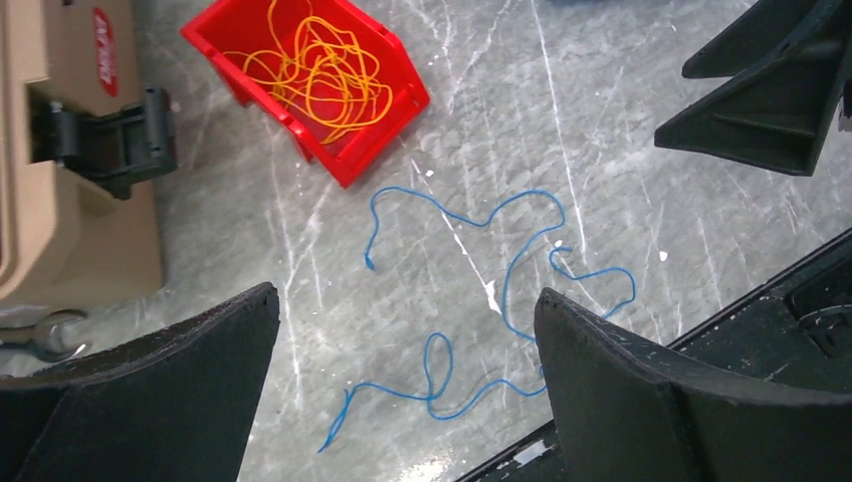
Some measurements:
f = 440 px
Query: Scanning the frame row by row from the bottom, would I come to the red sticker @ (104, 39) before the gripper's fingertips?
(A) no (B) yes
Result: (A) no
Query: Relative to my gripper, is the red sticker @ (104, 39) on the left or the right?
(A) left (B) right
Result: (A) left
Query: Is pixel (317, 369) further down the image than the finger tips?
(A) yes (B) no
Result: (A) yes
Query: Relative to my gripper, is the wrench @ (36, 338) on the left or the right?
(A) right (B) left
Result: (B) left
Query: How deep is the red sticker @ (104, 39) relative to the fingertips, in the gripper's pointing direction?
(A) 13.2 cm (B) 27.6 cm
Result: (B) 27.6 cm
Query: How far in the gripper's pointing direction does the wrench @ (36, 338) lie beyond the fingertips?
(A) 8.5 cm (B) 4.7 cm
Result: (A) 8.5 cm
